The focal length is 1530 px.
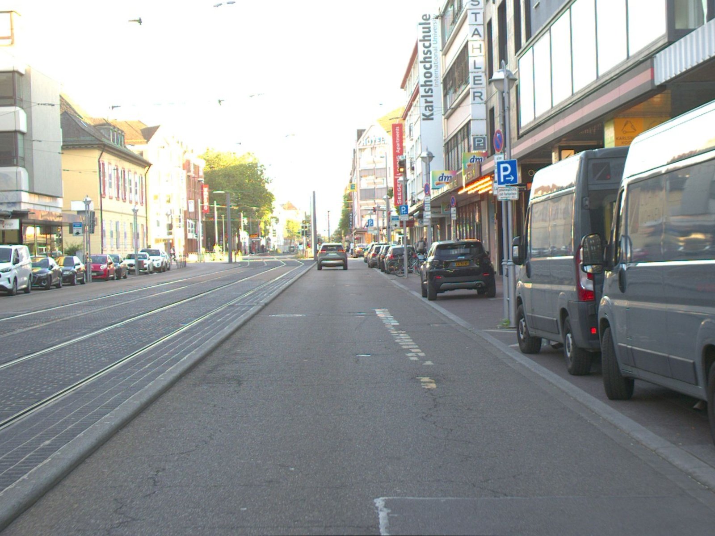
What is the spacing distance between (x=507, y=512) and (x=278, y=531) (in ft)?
4.46

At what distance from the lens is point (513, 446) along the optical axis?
37.7ft

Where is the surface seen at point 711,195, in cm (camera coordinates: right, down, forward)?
(245, -50, 1059)

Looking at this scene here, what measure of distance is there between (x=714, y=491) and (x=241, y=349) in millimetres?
12713

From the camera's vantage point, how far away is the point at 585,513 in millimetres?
8593

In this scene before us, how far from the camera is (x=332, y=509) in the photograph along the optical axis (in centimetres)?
877

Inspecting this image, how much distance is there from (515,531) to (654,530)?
28.9 inches

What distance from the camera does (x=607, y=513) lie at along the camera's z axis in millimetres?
8620

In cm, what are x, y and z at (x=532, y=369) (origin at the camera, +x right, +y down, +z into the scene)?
(209, 120, 1826)

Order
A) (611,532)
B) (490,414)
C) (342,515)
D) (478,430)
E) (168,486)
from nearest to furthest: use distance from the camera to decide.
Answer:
(611,532)
(342,515)
(168,486)
(478,430)
(490,414)

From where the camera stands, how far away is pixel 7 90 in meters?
74.7

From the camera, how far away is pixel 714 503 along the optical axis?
8972 millimetres

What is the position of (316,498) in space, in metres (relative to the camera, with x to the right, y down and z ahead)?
(-0.24, 1.37, 9.17)

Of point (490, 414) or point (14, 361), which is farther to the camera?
point (14, 361)

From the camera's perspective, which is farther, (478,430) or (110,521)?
(478,430)

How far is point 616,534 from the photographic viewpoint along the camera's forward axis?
7.98 m

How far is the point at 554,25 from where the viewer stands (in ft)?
153

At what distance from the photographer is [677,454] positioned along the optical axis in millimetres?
10844

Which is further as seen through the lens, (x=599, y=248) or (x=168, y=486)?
(x=599, y=248)

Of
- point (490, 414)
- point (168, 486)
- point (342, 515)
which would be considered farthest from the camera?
point (490, 414)

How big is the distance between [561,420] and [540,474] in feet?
9.77

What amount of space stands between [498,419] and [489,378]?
3.61 metres

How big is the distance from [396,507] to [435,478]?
1.05 metres
